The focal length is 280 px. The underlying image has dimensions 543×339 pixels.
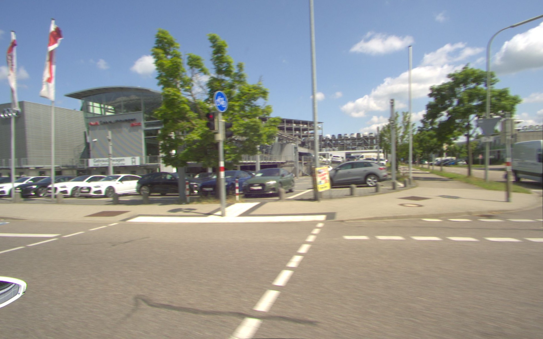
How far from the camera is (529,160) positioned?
1688cm

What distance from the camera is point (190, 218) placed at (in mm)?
8555

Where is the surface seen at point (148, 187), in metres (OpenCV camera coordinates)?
(-7.57, 0.74, 17.07)

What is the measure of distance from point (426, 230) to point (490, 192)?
32.7 ft

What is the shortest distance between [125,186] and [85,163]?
24061mm

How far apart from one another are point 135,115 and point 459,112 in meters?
34.8

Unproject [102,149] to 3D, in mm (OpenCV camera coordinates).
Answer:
(-22510, -3258, 36918)

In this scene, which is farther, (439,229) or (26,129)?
(26,129)

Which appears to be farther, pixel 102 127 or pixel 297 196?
pixel 102 127

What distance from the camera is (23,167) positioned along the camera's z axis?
4120cm

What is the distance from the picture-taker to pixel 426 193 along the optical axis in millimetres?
13176

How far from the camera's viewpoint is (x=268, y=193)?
12.8m

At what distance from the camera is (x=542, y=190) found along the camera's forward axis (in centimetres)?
1453

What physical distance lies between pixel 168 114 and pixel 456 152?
86038mm

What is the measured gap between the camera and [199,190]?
1339 cm

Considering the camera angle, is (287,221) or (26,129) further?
(26,129)

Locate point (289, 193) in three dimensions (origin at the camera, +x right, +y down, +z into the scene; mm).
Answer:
(977, 1012, 15678)

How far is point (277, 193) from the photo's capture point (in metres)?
13.1

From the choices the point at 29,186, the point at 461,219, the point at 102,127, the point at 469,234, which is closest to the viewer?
the point at 469,234

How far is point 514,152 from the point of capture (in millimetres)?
19412

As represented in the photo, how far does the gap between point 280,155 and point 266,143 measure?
42.2 m

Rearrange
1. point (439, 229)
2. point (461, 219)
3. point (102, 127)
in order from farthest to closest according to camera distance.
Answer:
point (102, 127) → point (461, 219) → point (439, 229)

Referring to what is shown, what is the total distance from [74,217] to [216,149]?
5.67 m
